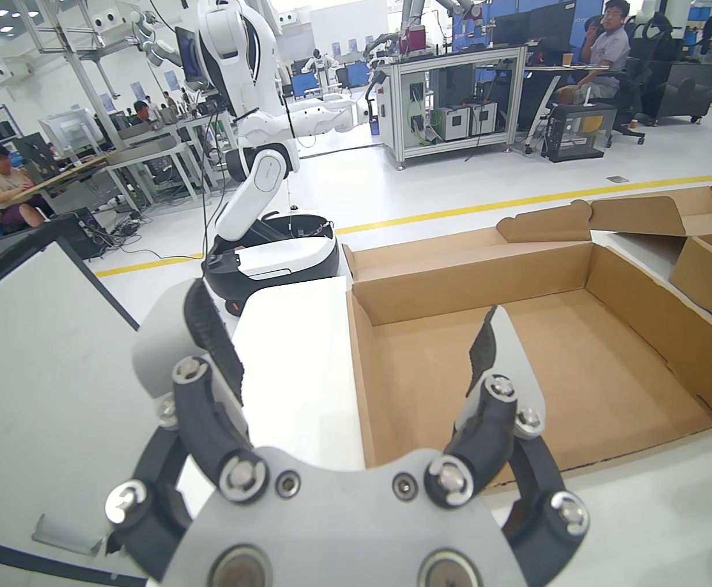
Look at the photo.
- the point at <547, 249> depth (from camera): 35 centimeters
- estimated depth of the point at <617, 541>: 18 centimeters
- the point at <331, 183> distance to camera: 287 centimeters
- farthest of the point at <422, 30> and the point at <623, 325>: the point at <422, 30>
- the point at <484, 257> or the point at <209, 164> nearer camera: the point at <484, 257>
